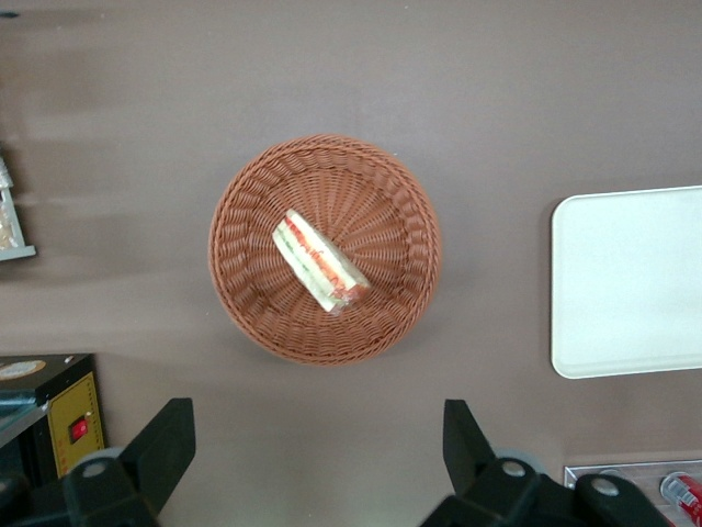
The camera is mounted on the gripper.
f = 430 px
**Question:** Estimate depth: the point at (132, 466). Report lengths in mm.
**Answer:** 112 millimeters

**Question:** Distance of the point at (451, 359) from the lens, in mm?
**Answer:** 621 millimeters

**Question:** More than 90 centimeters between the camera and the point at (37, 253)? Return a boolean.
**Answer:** false

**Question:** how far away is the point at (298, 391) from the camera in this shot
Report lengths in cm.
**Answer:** 62.7 centimeters

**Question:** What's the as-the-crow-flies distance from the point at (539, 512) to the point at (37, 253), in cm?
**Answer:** 69.1 centimeters

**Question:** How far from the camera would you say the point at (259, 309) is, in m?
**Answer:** 0.578 meters

